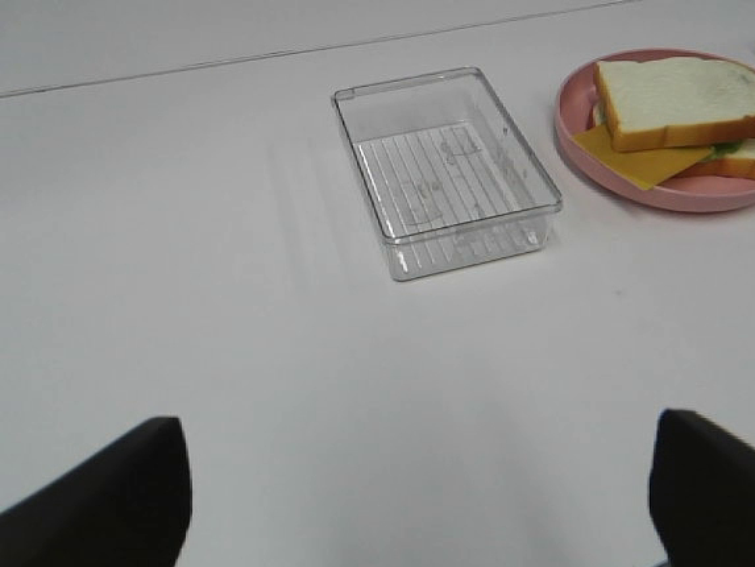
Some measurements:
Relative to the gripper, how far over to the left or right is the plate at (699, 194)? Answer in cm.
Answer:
21.7 right
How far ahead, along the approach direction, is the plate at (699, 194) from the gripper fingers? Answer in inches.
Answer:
15.1
